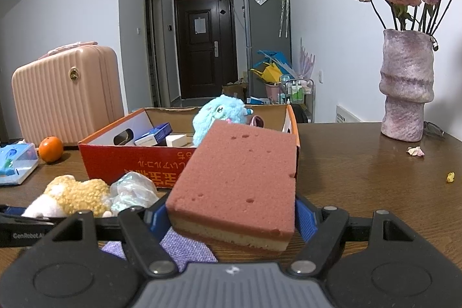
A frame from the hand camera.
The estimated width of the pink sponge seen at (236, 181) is 6.3 cm.
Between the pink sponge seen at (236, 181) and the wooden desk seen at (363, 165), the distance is 31.7 cm.
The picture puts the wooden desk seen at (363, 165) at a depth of 36.2 cm.
